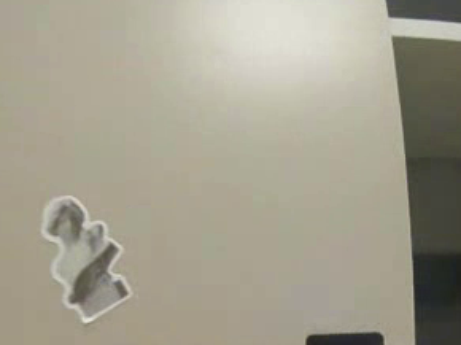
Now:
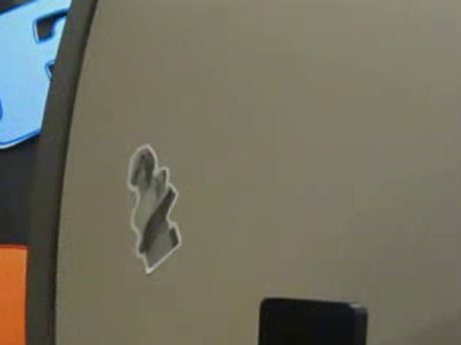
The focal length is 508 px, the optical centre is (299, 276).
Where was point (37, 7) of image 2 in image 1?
hidden
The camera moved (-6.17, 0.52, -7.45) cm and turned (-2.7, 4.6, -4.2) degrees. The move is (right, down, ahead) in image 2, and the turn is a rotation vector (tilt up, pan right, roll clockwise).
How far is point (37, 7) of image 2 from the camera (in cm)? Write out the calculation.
Same point in image 1: hidden, so can't triangulate
Depth by eye ≈ 68.9 cm
